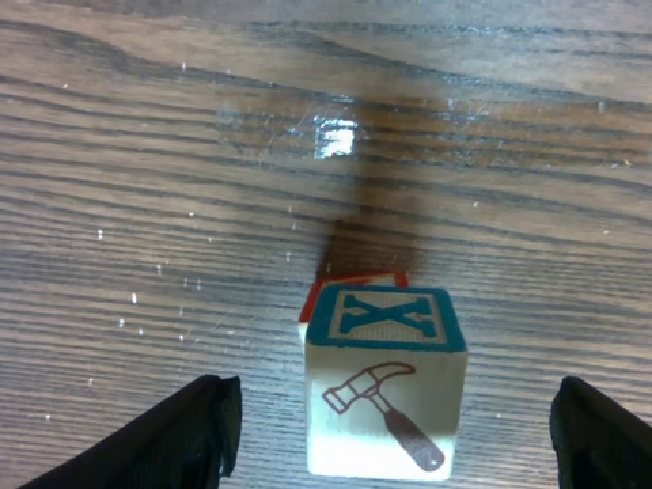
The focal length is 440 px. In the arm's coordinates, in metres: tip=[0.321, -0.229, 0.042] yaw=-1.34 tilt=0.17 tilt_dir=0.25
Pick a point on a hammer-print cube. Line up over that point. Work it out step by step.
Hammer-print cube: pixel (386, 347)
Where the gripper would land: (375, 401)
Offset right in the picture ~ 0.002 m
Offset up in the picture ~ 0.018 m
Picture right, in the arm's axes = (cos(yaw), sin(yaw)) = (cos(-1.34), sin(-1.34)) = (0.229, -0.973)
Picture up, in the arm's axes = (-sin(yaw), cos(yaw)) = (0.973, 0.229)
Move = offset right * picture right + offset up * picture up = 0.002 * (0.229, -0.973) + 0.018 * (0.973, 0.229) = (0.018, 0.002) m
Target = tip + move = (0.321, -0.229) + (0.018, 0.002) = (0.339, -0.227) m
Length of the move = sqrt(0.018**2 + 0.002**2) = 0.018 m
Lined up before the move (within 0.02 m)? 0.018 < 0.02, so yes
